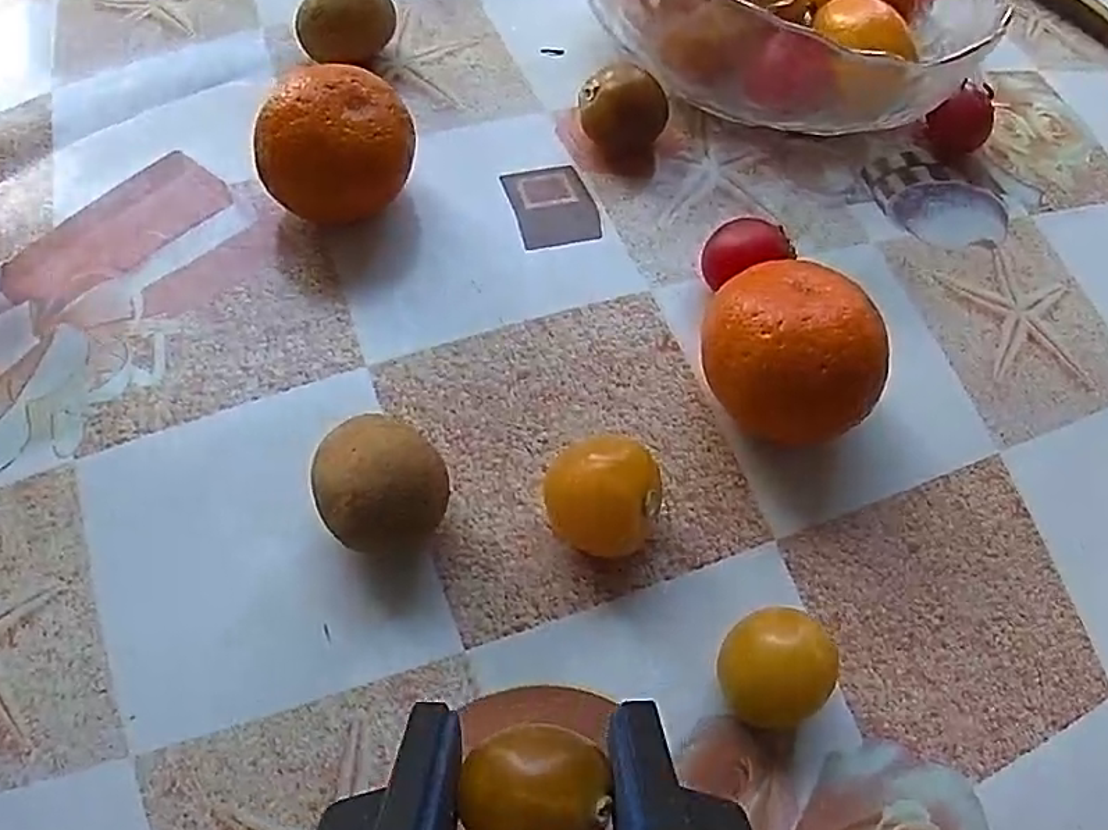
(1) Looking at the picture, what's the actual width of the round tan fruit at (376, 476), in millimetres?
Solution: About 24mm, judging by the image.
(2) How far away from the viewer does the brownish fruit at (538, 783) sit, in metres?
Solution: About 0.111m from the camera.
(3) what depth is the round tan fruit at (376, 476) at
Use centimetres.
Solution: The round tan fruit at (376, 476) sits about 14.5cm away.
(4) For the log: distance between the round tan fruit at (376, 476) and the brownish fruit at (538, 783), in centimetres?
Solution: Just about 6.1cm.
